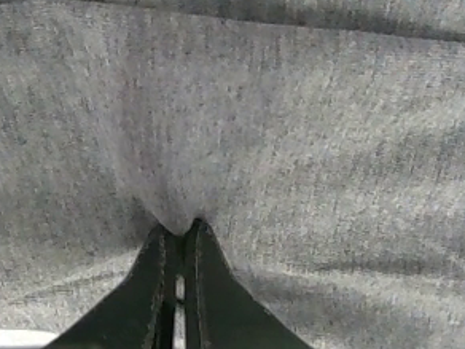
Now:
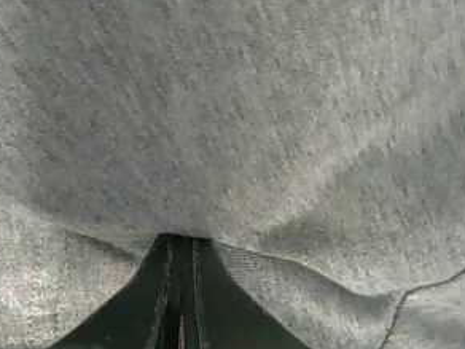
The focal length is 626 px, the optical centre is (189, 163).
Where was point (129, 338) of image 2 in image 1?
on the gripper
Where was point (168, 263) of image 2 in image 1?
on the gripper
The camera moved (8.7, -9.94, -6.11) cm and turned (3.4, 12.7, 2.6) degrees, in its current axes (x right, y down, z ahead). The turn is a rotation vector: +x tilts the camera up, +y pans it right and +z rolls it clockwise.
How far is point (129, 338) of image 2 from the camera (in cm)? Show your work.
In image 1: it moves with the camera, so can't triangulate
Depth by eye ≈ 8.3 cm
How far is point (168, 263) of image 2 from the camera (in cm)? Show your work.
In image 1: it moves with the camera, so can't triangulate
Depth by eye ≈ 11.7 cm
